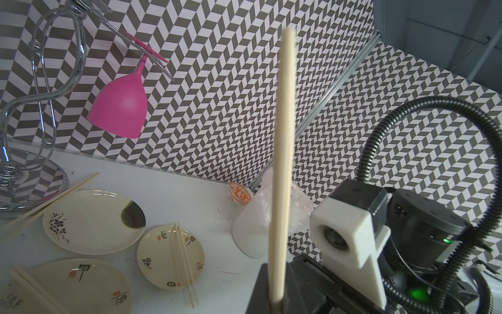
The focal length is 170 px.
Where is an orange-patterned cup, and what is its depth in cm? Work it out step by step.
Pixel: (240, 195)
Endpoints: (240, 184), (240, 206)
Size in pixels = 206 − 184 = 22 px
True size ≈ 9.7 cm
Distance from the camera = focal length × true size / size in pixels = 170 × 9.7 / 22 = 75.0 cm
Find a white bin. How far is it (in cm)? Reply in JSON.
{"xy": [248, 234], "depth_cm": 54.2}
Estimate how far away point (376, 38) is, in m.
0.774
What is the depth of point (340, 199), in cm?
11.1
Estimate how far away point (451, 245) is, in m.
0.155
